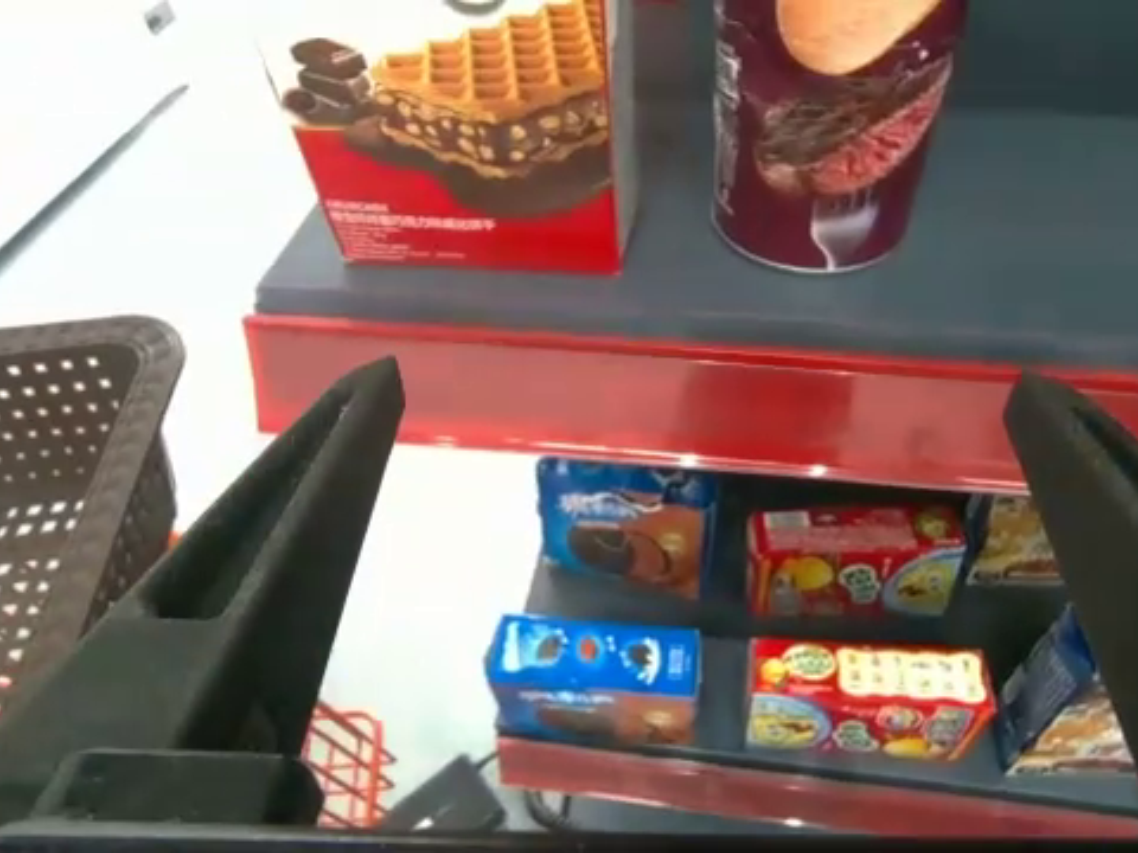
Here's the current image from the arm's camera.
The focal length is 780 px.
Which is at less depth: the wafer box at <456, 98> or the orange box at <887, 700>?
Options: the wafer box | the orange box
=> the wafer box
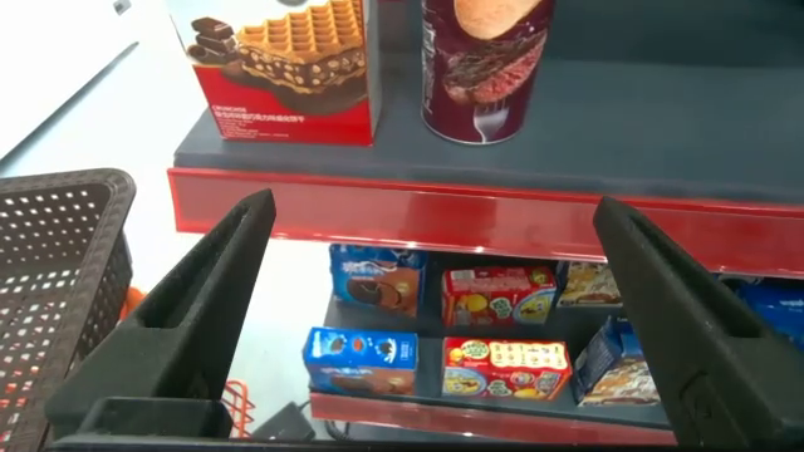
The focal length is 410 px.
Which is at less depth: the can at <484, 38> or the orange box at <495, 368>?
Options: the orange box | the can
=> the can
